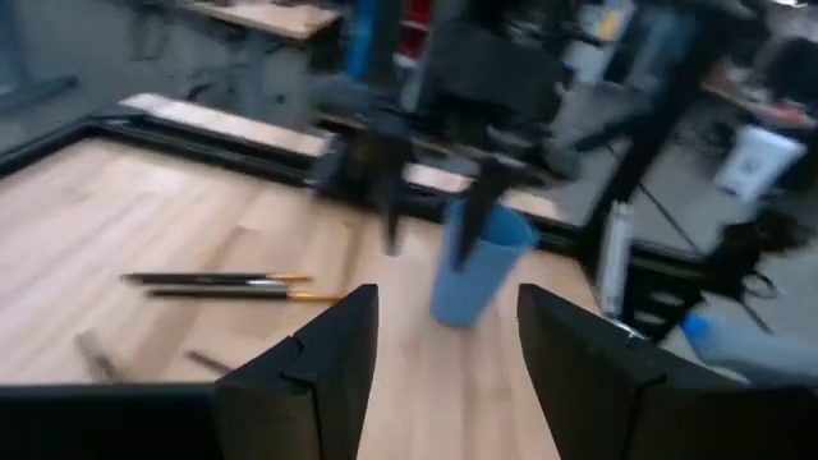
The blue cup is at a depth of 0.409 meters.
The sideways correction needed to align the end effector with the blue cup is 0.040 meters to the right.
